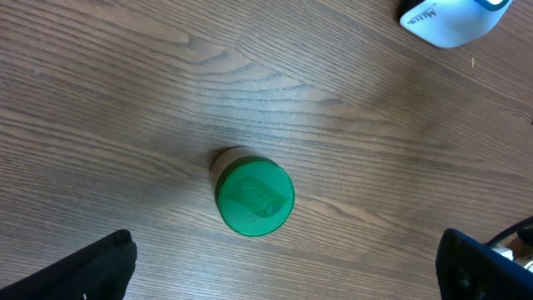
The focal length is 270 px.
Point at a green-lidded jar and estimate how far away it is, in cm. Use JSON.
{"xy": [254, 188], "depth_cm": 22.2}
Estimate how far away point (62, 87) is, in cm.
24.8
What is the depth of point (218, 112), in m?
0.289
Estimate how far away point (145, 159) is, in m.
0.276
